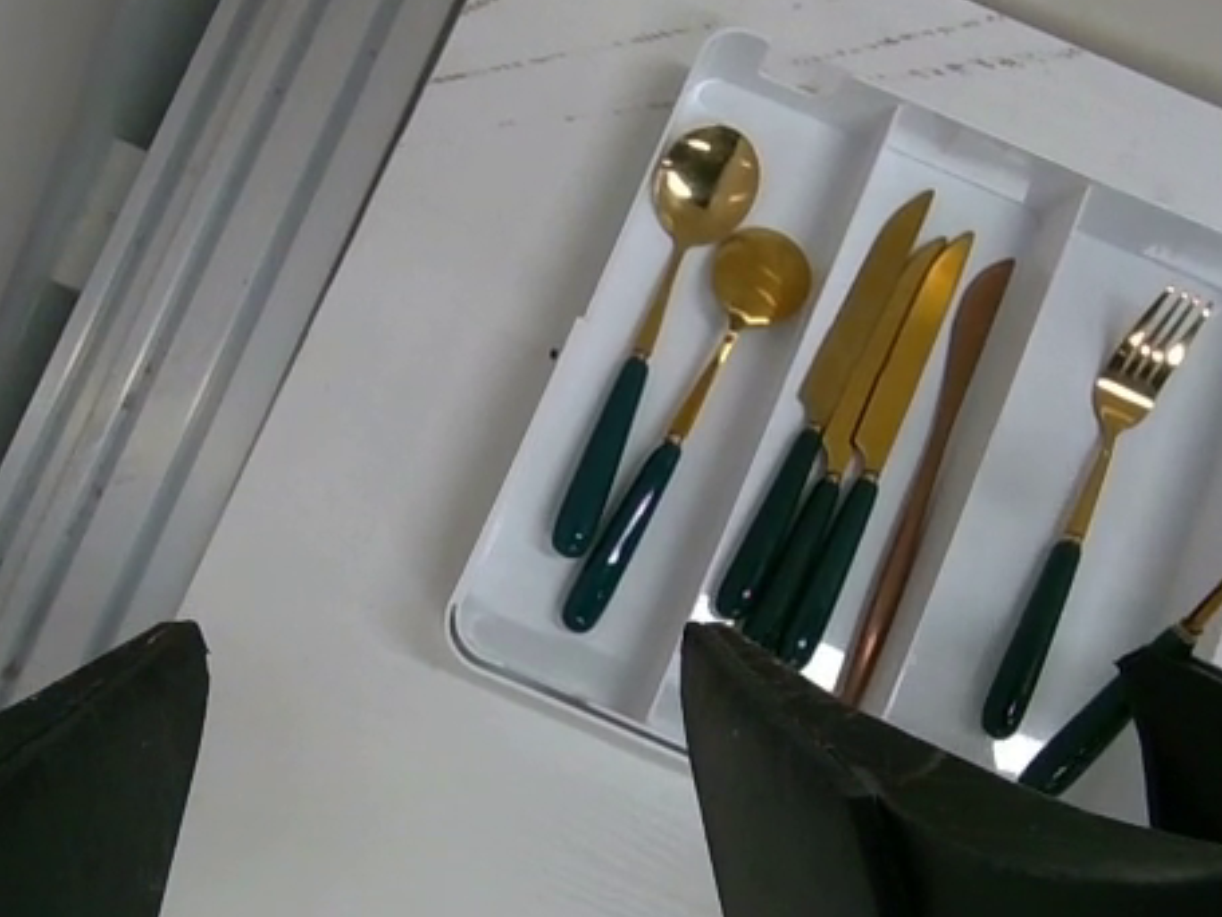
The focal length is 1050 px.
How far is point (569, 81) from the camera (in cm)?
44.1
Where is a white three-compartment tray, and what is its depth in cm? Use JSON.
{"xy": [848, 151], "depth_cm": 43.3}
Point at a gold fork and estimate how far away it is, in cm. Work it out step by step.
Position in the image: (1145, 360)
Opposite edges: (981, 715), (1179, 290)
Size in pixels = √((1179 − 981)² + (715 − 290)²) = 469 px
True size ≈ 18.9 cm
Depth = focal length × true size ÷ size in pixels = 1050 × 18.9 ÷ 469 = 42.3 cm
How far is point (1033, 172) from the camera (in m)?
0.412
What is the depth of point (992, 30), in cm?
44.6
